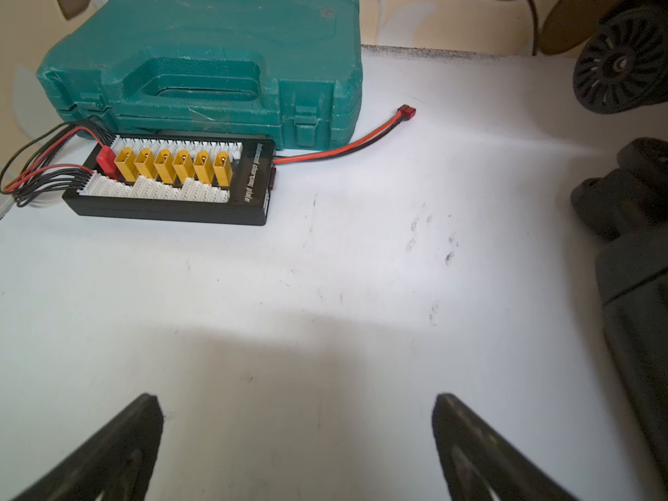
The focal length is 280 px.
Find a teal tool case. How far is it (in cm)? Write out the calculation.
Pixel: (219, 67)
Edges: (37, 74), (362, 74)
Apparent size = 362 − 37 = 325 px
Physical size ≈ 23.6 cm
Depth = focal length × physical size / apparent size = 280 × 23.6 / 325 = 20.3 cm
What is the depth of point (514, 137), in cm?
24.2
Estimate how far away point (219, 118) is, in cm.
21.2
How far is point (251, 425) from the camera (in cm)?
13.5
